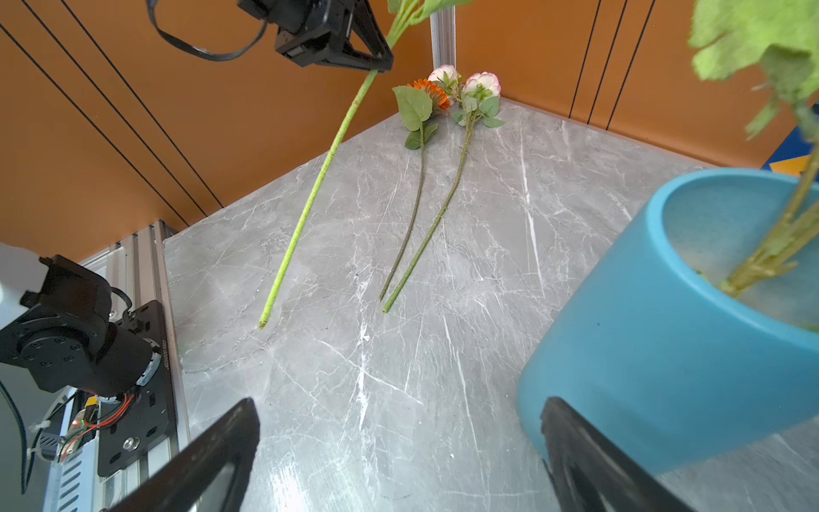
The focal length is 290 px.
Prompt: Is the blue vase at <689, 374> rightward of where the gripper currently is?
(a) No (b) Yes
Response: (b)

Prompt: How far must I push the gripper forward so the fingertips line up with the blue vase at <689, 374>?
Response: 6 millimetres

